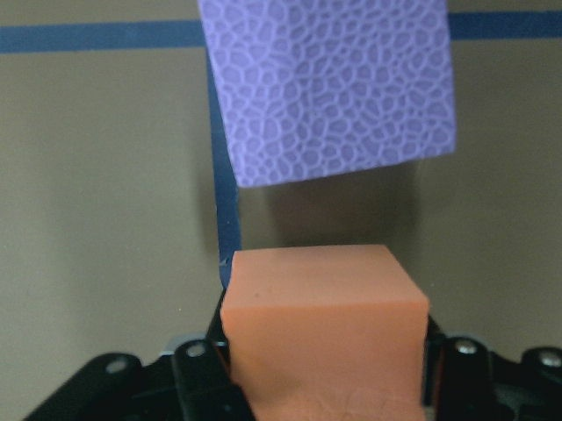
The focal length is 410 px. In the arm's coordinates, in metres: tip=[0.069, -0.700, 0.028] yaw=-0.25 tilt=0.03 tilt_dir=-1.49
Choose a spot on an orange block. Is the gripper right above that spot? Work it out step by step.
Orange block: pixel (325, 324)
Going straight down, the gripper lands at: (317, 308)
Error right in the picture: about 0.000 m
Error up in the picture: about 0.013 m (as if seen from straight overhead; perspective puts the point's pixel below the landing spot)
Picture right, in the arm's axes = (cos(yaw), sin(yaw)) = (cos(-0.25), sin(-0.25)) = (0.969, -0.247)
Picture up, in the arm's axes = (-sin(yaw), cos(yaw)) = (0.247, 0.969)
Move = error right * picture right + error up * picture up = 0.000 * (0.969, -0.247) + 0.013 * (0.247, 0.969) = (0.003, 0.013) m
Goal = tip + move = (0.069, -0.700) + (0.003, 0.013) = (0.072, -0.687) m
Distance to move = sqrt(0.003^2 + 0.013^2) = 0.013 m
Lined up (within 0.02 m)? 0.013 < 0.02, so yes
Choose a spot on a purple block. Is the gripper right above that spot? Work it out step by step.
Purple block: pixel (335, 87)
Going straight down, the gripper lands at: (317, 308)
Error right in the picture: about 0.002 m
Error up in the picture: about 0.080 m
Picture right, in the arm's axes = (cos(yaw), sin(yaw)) = (cos(-0.25), sin(-0.25)) = (0.969, -0.247)
Picture up, in the arm's axes = (-sin(yaw), cos(yaw)) = (0.247, 0.969)
Move = error right * picture right + error up * picture up = 0.002 * (0.969, -0.247) + 0.080 * (0.247, 0.969) = (0.022, 0.077) m
Goal = tip + move = (0.069, -0.700) + (0.022, 0.077) = (0.091, -0.623) m
Distance to move = sqrt(0.022^2 + 0.077^2) = 0.080 m
Lined up (within 0.02 m)? 0.080 >= 0.02, so no
